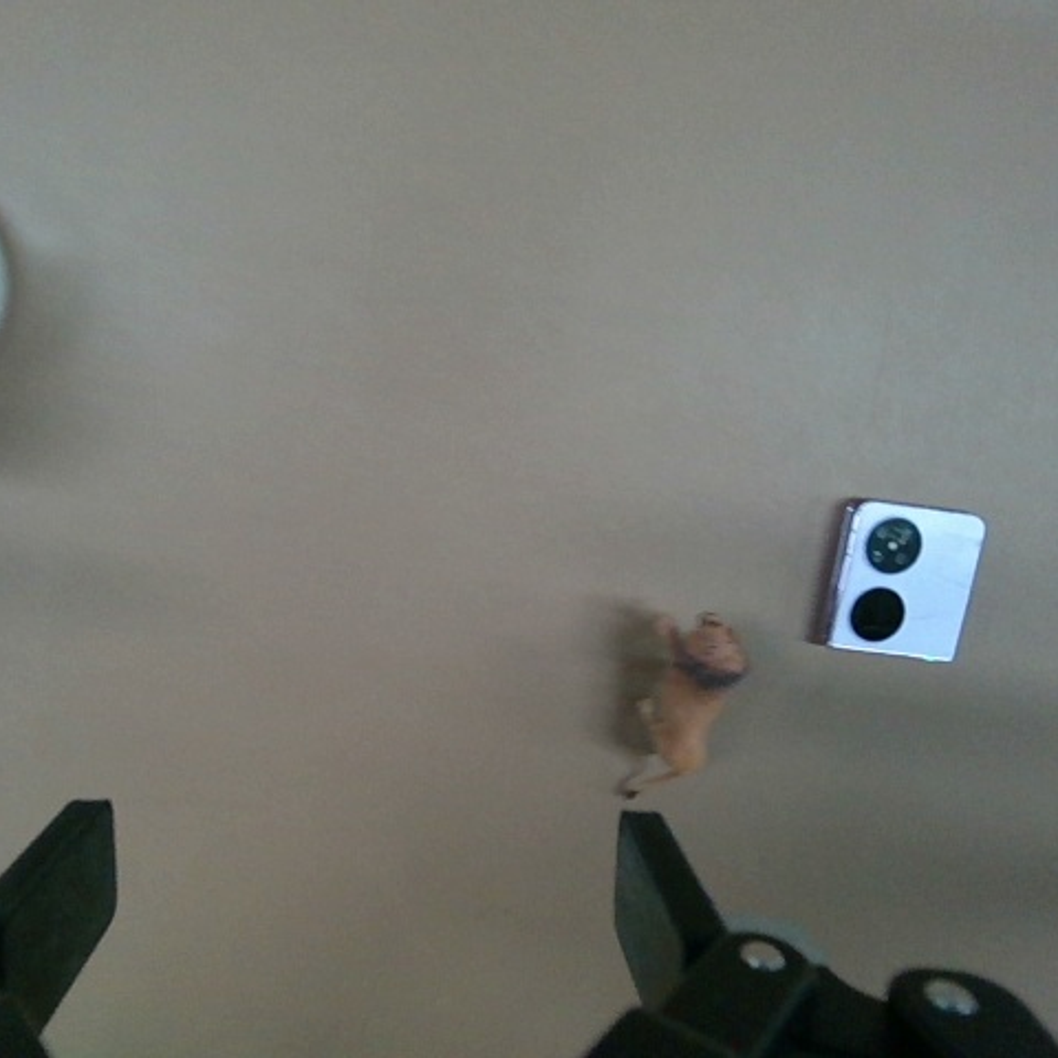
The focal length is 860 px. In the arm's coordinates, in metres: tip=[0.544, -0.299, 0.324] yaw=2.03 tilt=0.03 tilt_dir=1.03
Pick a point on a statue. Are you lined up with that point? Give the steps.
Statue: pixel (688, 706)
Where the gripper would land: (394, 583)
Offset right in the image ≈ 0.155 m
Offset up in the image ≈ -0.061 m
Image right, in the arm's axes = (cos(yaw), sin(yaw)) = (cos(2.03), sin(2.03)) = (-0.443, 0.896)
Image up, in the arm's axes = (-sin(yaw), cos(yaw)) = (-0.896, -0.443)
Move = offset right × image right + offset up × image up = 0.155 × (-0.443, 0.896) + (-0.061) × (-0.896, -0.443) = (-0.014, 0.166) m
New position = tip + move = (0.544, -0.299) + (-0.014, 0.166) = (0.530, -0.133) m
Distance to move = √((-0.014)² + 0.166²) = 0.167 m
Lined up (within 0.02 m)? 0.167 ≥ 0.02, so no
